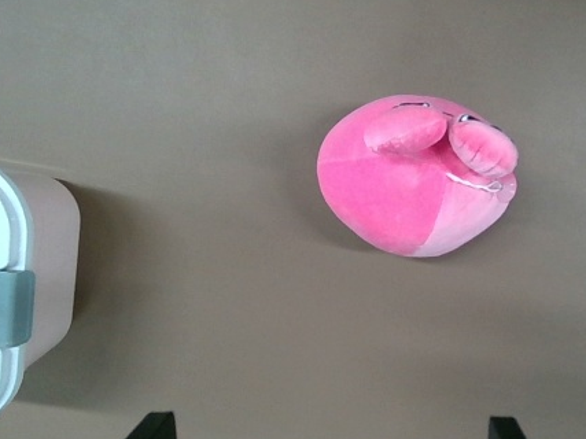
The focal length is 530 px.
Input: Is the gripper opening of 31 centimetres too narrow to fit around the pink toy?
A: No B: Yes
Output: A: No
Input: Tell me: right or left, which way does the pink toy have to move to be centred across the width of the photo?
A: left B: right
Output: A: left
